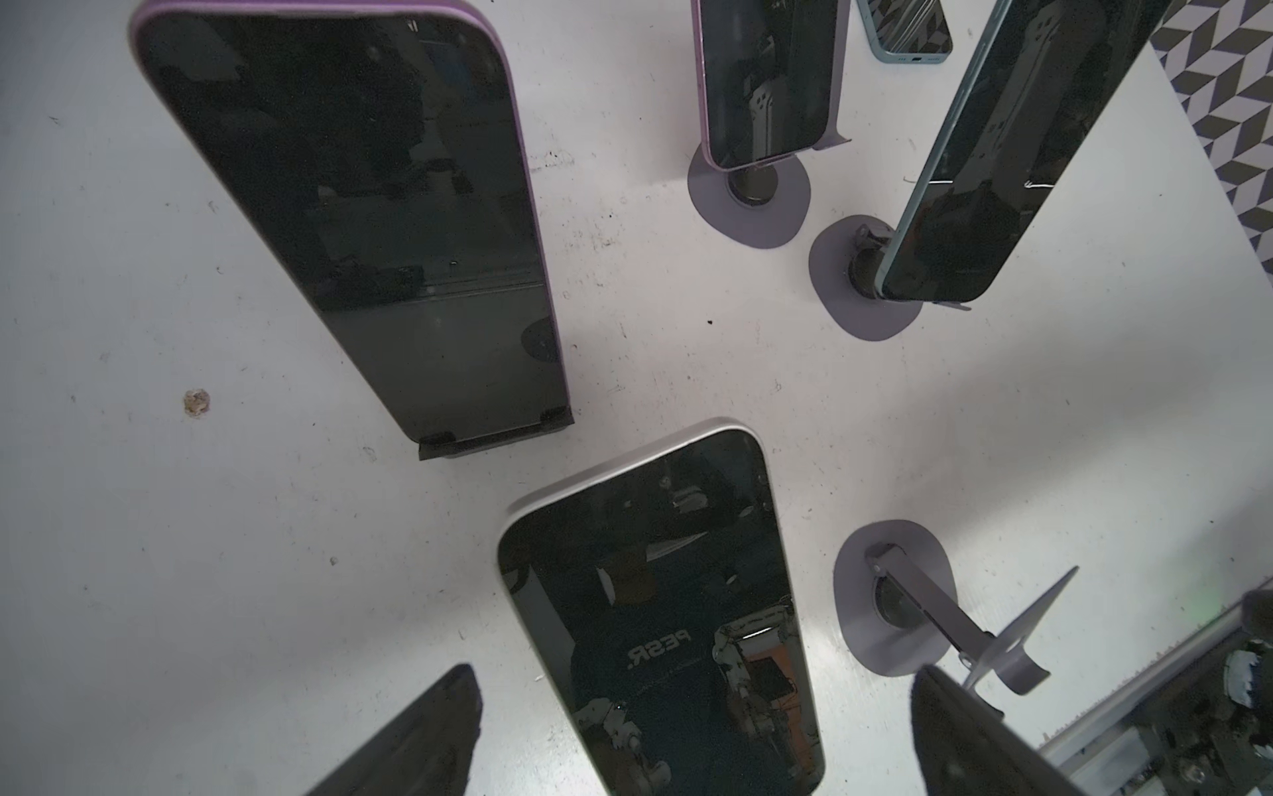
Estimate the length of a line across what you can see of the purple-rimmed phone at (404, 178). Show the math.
Real span: about 7.9 cm
Endpoints: (284, 266), (514, 99)
Apparent span = sqrt((514 - 284)^2 + (266 - 99)^2) = 284 px
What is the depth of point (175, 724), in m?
0.19
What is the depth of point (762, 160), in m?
0.24
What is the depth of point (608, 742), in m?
0.13
